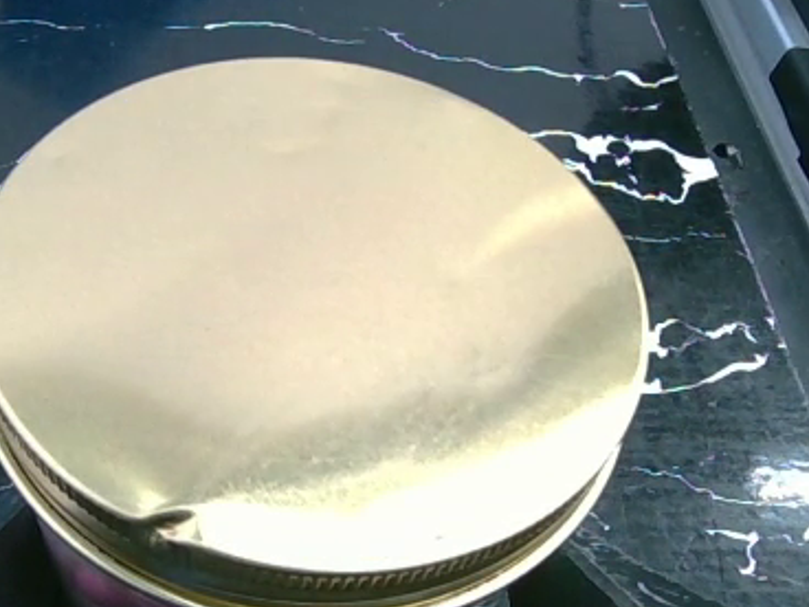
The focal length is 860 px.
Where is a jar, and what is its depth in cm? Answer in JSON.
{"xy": [311, 326], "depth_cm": 9.7}
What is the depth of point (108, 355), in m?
0.093
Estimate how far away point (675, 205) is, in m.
0.221
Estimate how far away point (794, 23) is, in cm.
27.2
